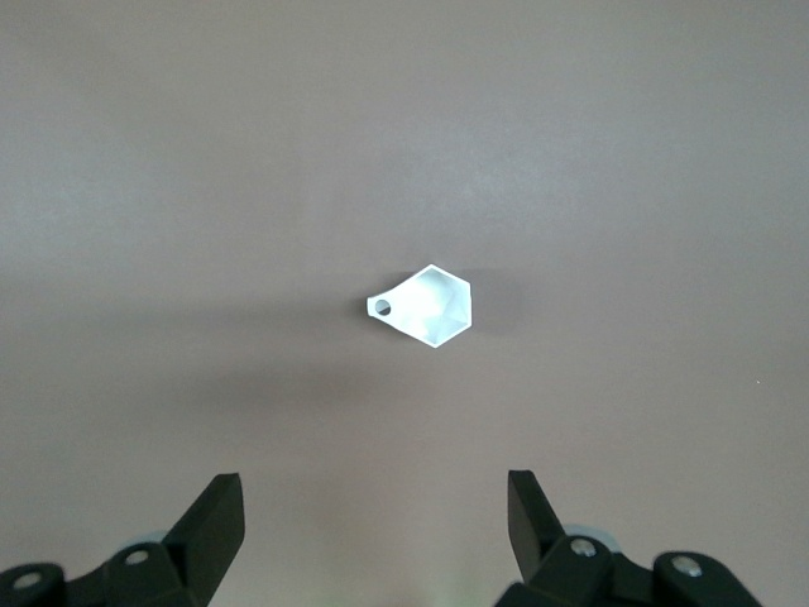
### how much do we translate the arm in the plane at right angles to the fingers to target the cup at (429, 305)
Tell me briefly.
Jog 3.9 centimeters to the right and 1.3 centimeters up.

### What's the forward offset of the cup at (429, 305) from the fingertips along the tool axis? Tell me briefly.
Still 40.3 centimeters.

